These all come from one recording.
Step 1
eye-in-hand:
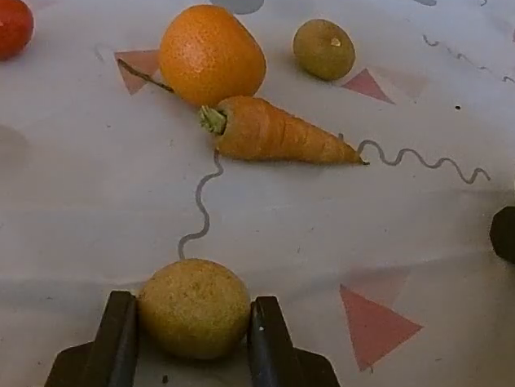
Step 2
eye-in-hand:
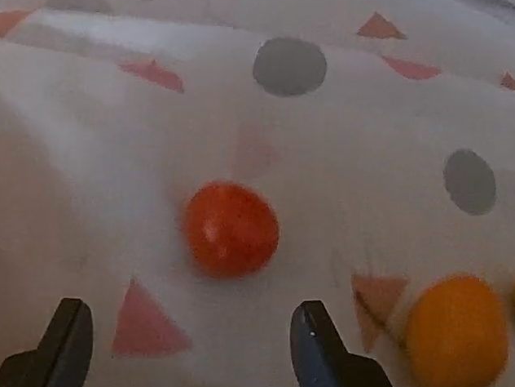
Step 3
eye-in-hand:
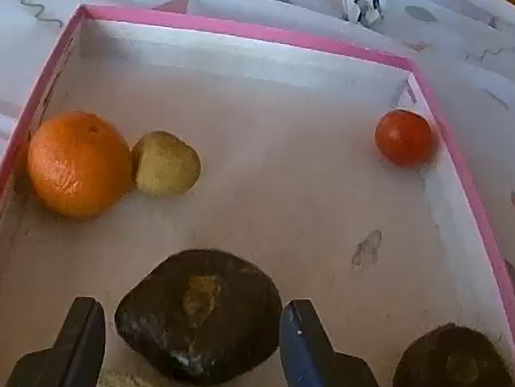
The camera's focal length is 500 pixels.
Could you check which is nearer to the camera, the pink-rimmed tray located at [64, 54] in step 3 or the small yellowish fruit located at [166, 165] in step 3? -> The small yellowish fruit.
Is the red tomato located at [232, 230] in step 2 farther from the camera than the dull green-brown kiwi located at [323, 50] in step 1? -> No.
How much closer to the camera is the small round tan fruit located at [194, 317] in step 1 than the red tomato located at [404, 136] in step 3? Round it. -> 10 centimetres.
